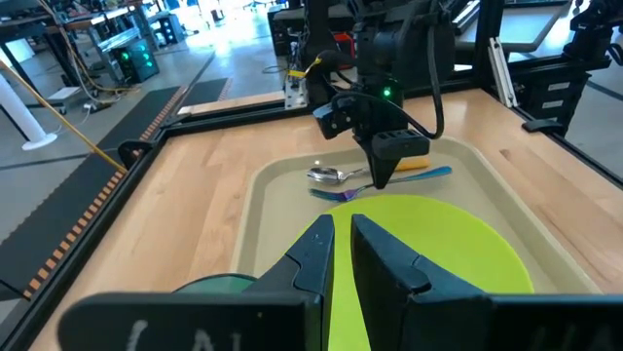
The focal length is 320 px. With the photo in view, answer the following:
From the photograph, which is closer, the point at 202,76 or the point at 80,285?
the point at 80,285

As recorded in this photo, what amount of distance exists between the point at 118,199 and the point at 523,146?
68.4 centimetres

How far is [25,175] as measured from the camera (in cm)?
257.2

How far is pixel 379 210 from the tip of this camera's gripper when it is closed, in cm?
32.5

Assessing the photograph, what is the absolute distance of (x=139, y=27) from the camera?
4737mm

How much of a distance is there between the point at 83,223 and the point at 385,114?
7.189 ft

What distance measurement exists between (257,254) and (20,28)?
457.9 centimetres

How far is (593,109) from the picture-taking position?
2.202 m

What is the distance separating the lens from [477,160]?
455 millimetres

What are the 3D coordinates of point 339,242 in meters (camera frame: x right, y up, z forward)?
(0.032, -0.080, 0.399)

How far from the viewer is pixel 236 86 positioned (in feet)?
11.473

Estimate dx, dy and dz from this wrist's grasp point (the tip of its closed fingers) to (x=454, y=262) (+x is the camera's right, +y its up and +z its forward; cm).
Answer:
(14.5, -7.4, 23.7)

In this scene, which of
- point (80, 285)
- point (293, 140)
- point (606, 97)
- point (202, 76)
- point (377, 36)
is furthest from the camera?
point (202, 76)

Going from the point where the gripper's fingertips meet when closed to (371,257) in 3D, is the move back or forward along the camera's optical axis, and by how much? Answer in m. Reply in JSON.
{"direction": "back", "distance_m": 0.030}

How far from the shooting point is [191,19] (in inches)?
214.64

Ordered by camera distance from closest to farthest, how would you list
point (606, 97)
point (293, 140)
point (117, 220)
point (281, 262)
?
point (281, 262), point (117, 220), point (293, 140), point (606, 97)

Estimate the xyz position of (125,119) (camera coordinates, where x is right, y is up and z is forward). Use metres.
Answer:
(-1.943, 0.609, 3.215)

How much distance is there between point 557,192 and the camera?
0.418 metres

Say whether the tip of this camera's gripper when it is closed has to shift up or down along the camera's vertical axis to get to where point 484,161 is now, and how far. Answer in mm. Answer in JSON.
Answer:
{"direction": "up", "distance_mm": 44}

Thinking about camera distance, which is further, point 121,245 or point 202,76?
point 202,76

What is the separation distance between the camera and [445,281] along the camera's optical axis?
62 mm

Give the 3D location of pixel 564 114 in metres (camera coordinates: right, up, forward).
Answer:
(0.607, 0.156, 0.757)

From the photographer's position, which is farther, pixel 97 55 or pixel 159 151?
pixel 97 55

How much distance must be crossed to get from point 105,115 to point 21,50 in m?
1.884

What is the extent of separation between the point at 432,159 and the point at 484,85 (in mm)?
324

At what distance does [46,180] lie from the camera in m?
2.461

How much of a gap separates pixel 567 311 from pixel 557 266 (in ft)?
1.201
